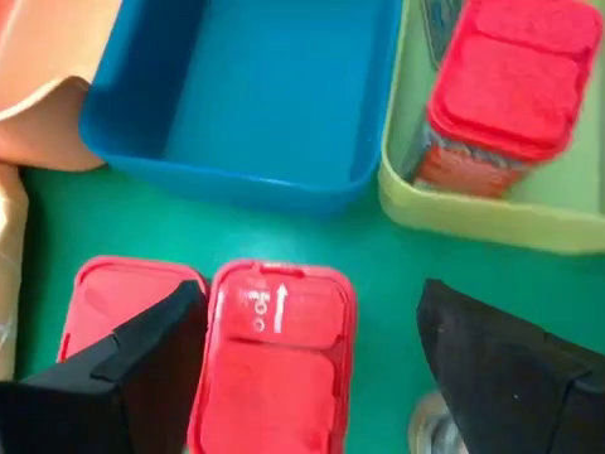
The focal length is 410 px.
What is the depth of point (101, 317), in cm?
13.8
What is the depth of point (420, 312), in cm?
10.3
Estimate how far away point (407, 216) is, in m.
0.19
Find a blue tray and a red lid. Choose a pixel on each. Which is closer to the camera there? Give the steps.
Blue tray: pixel (235, 111), depth ≈ 24.6 cm
Red lid: pixel (503, 107), depth ≈ 14.1 cm
Compare the depths: 14.1 < 24.6
Closer to the camera: red lid
